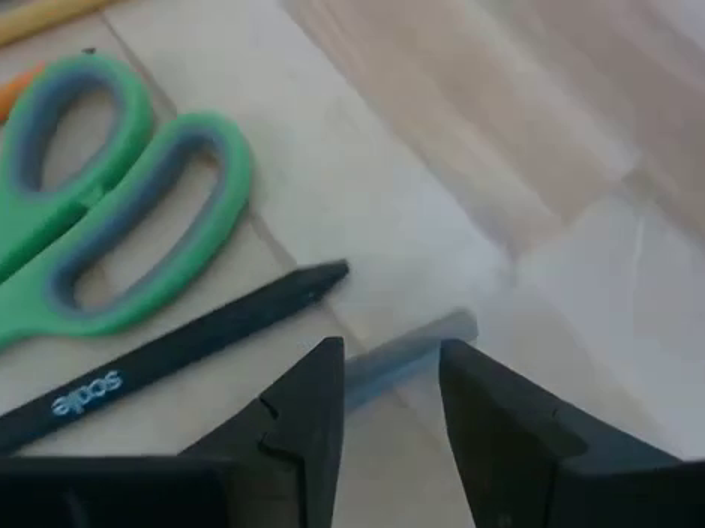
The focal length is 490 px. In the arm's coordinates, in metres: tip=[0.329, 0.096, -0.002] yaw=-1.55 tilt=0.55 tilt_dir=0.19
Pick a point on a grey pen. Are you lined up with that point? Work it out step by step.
Grey pen: pixel (408, 350)
Spot straight below the gripper: (393, 356)
Error right in the image ≈ 0.004 m
Error up in the image ≈ 0.002 m
Image right, in the arm's axes = (cos(yaw), sin(yaw)) = (cos(-1.55), sin(-1.55)) = (0.021, -1.000)
Image up, in the arm's axes = (-sin(yaw), cos(yaw)) = (1.000, 0.021)
Move = error right × image right + error up × image up = 0.004 × (0.021, -1.000) + 0.002 × (1.000, 0.021) = (0.002, -0.004) m
Target = tip + move = (0.329, 0.096) + (0.002, -0.004) = (0.331, 0.092) m
Distance to move = √(0.002² + (-0.004)²) = 0.004 m
Lined up (within 0.02 m)? 0.004 < 0.02, so yes
